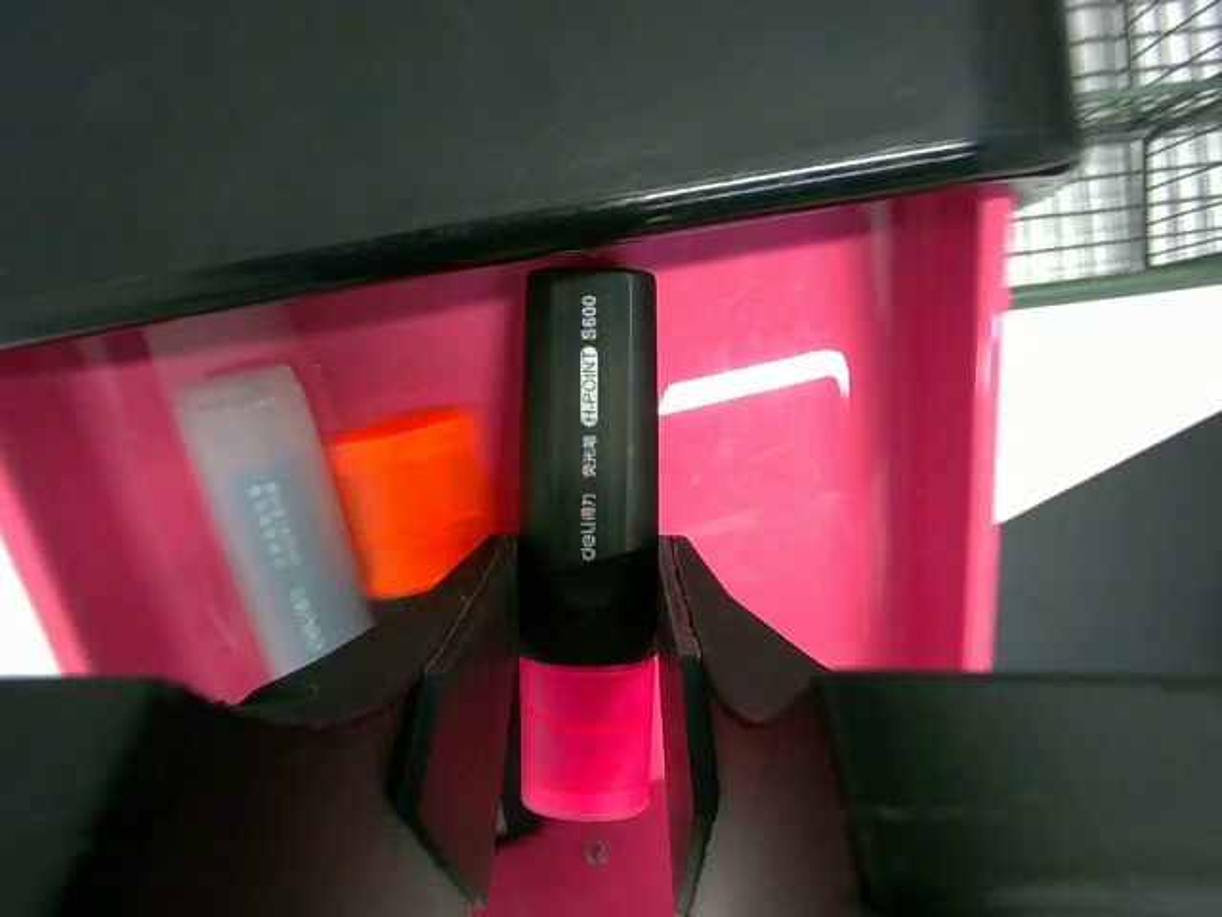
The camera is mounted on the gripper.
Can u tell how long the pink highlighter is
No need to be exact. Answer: It's about 10 centimeters long.
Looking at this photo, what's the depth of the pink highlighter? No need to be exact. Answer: Depth: 13 centimeters.
